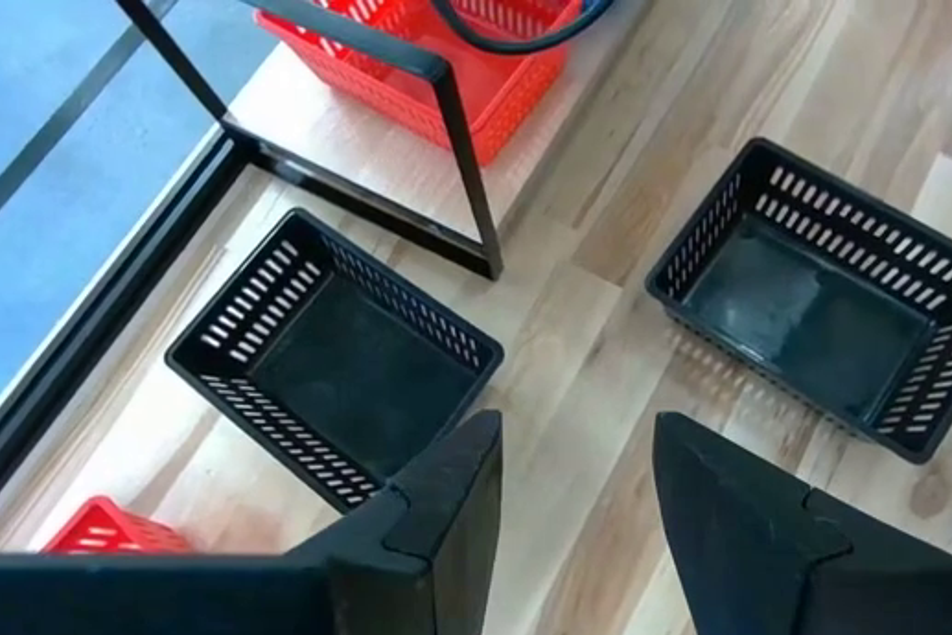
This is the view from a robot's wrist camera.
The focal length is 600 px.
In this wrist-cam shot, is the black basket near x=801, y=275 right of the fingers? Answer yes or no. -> yes
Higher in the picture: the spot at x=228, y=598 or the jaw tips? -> In the picture, the jaw tips appear higher than the spot at x=228, y=598.
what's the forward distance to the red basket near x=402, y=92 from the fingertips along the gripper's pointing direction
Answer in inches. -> 9.1 in ahead.
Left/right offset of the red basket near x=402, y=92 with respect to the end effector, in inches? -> 3.1 in left, more or less.
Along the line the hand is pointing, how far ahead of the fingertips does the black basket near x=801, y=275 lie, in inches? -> About 10.2 in.
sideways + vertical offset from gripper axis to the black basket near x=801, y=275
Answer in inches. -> It's 6.0 in right and 1.3 in down in the gripper's frame.
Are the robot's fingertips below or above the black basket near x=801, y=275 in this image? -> In the image, the robot's fingertips are below the black basket near x=801, y=275.
